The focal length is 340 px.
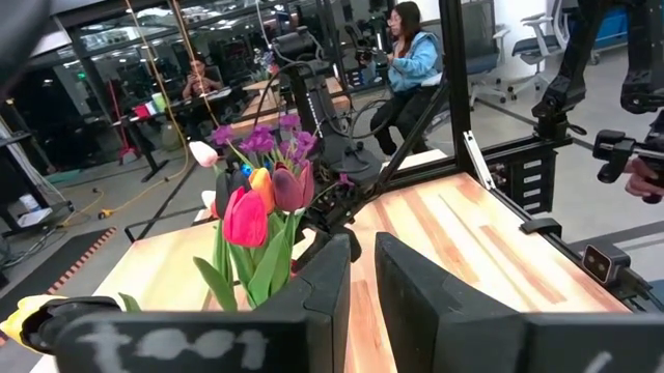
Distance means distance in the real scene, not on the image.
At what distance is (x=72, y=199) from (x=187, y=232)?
14.827 ft

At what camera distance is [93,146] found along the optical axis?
4665mm

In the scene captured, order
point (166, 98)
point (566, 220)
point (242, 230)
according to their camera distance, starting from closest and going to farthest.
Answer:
1. point (242, 230)
2. point (566, 220)
3. point (166, 98)

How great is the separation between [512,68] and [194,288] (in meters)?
4.091

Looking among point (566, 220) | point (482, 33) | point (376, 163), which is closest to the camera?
point (376, 163)

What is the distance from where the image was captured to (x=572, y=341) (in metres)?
0.035

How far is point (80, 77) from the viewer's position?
4.331 metres

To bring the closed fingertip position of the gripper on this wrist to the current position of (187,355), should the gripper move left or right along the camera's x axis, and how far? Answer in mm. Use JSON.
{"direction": "left", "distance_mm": 26}

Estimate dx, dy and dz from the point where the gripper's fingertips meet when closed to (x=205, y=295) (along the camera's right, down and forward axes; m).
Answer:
(-0.175, 0.118, 0.322)

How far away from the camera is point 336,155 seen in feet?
1.950

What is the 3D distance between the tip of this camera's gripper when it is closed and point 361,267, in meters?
0.538

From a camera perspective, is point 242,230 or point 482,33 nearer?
point 242,230

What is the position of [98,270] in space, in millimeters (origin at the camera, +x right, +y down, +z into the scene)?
(-1732, 599, 2439)

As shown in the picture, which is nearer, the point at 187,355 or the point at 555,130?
the point at 187,355

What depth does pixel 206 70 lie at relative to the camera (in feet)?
13.211

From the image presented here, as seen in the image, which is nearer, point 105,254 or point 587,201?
point 587,201

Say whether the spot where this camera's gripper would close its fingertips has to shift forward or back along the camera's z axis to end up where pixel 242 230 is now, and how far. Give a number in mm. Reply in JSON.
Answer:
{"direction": "forward", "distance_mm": 140}

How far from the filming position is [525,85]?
3746 mm

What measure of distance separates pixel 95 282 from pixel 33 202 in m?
1.992

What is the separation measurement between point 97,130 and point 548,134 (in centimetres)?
540.0

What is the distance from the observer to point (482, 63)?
134.82 inches

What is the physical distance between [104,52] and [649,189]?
5279 mm

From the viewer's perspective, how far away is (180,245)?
1.861ft

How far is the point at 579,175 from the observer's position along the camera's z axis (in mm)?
2301

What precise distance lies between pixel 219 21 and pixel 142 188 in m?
2.223

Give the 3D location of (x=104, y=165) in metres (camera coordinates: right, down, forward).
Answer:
(-3.486, -0.368, 5.049)

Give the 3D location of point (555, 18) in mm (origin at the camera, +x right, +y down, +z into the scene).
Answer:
(2217, -1718, 3324)
